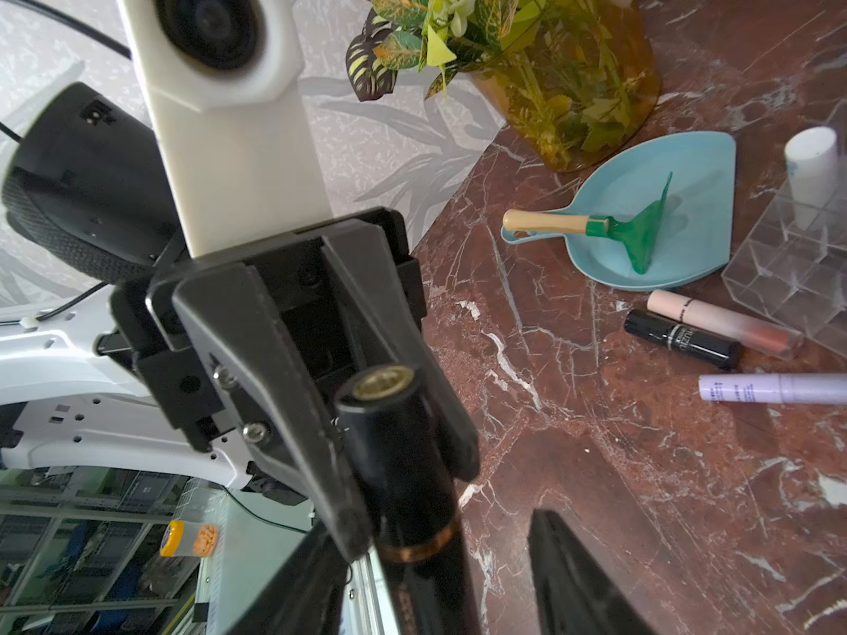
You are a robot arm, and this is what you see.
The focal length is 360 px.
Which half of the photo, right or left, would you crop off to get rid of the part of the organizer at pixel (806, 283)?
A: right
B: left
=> A
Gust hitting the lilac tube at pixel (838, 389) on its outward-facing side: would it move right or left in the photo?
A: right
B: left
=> B
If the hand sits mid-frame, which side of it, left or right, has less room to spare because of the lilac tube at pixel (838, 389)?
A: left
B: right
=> B
